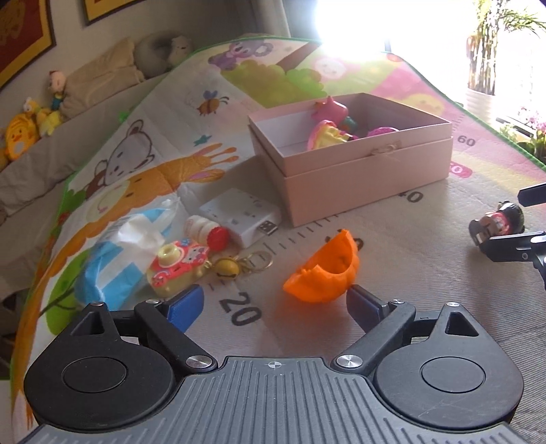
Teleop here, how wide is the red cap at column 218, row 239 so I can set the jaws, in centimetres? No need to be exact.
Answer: 2 cm
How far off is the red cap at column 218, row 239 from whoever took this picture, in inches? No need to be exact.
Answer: 9 in
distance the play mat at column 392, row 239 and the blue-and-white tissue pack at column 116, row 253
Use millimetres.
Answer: 224 mm
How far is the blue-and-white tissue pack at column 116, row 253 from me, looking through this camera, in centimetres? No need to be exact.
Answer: 17 cm
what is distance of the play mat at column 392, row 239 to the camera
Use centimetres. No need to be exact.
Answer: 20 cm
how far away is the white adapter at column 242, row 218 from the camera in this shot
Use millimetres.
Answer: 230 mm
